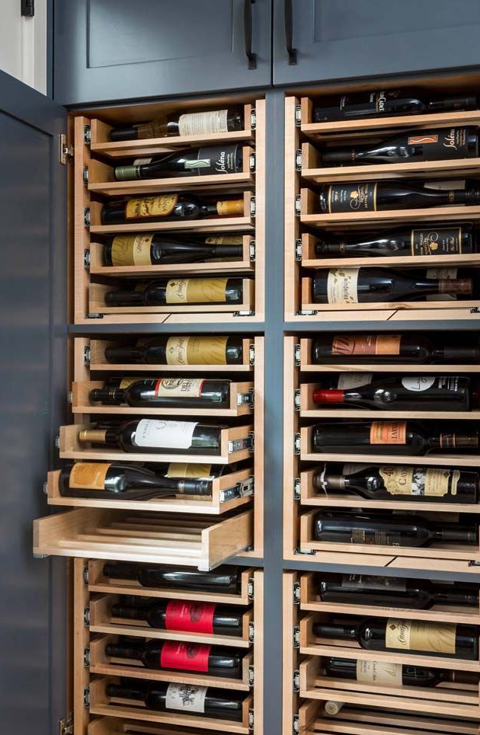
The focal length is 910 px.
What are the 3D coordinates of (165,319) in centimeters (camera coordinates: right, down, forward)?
(-17, -12, 214)

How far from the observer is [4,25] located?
2.08m

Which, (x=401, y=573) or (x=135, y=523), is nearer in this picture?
(x=401, y=573)

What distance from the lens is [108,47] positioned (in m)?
2.13

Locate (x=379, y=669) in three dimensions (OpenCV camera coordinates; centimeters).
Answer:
(31, 66, 205)

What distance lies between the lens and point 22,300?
1997 millimetres

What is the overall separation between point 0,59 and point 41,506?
1.02 meters

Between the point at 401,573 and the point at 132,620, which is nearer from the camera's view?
the point at 401,573

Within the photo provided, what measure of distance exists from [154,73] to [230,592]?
121 centimetres

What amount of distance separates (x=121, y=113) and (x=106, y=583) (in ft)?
3.75

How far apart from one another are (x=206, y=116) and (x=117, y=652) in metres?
1.32

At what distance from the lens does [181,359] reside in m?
2.15

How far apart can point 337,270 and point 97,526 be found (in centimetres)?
83

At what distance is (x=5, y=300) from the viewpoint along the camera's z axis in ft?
6.32

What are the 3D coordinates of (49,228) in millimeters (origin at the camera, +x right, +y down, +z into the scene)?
(-438, -325, 2109)

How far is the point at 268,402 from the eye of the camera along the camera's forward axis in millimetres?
2069

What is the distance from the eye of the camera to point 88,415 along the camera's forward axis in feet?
7.45

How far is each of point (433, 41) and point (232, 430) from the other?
3.06ft

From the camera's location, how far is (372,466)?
2046 millimetres

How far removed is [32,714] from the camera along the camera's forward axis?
2094 mm

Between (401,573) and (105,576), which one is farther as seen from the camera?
(105,576)
